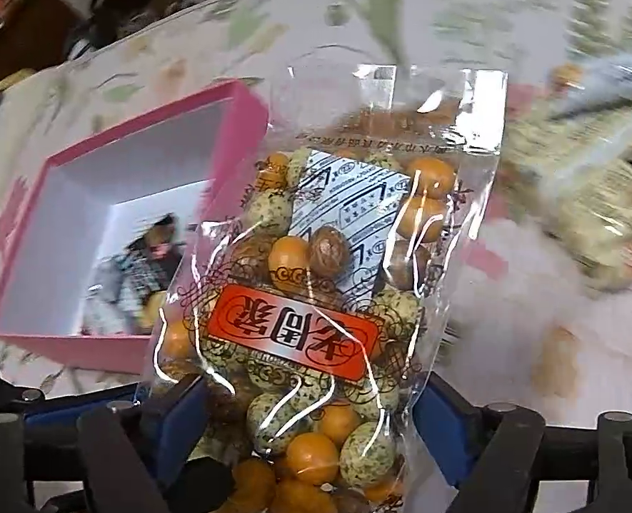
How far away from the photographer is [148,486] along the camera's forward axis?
6.8 cm

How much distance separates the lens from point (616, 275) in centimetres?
26.7

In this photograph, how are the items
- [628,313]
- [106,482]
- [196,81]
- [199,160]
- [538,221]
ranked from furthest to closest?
[196,81] → [199,160] → [538,221] → [628,313] → [106,482]

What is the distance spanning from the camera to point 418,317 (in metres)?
0.131

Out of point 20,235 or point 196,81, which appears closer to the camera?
point 20,235

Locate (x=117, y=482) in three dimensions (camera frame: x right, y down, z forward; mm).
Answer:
(-28, 32, 68)

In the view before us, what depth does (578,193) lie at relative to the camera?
28.2cm

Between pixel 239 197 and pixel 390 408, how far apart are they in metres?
0.078

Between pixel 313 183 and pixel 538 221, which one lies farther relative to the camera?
pixel 538 221

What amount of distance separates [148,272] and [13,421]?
16.83 inches

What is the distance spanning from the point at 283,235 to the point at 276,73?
43.4cm

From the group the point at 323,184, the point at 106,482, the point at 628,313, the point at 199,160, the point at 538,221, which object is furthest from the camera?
the point at 199,160

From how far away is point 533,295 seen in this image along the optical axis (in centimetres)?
30.8

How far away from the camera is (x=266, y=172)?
0.160 metres

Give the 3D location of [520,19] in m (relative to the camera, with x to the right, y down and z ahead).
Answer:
(0.176, -0.204, 0.403)

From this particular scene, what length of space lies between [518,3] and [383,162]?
1.204 ft

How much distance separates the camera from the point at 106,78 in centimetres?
77.4

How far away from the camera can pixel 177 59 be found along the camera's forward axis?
2.217 feet

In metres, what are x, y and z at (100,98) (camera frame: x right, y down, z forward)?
(-0.331, -0.246, 0.750)

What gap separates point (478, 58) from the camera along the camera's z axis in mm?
407

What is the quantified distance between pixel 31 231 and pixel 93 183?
0.283 feet

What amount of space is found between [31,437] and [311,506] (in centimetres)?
6.9

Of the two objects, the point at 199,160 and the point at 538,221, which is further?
the point at 199,160
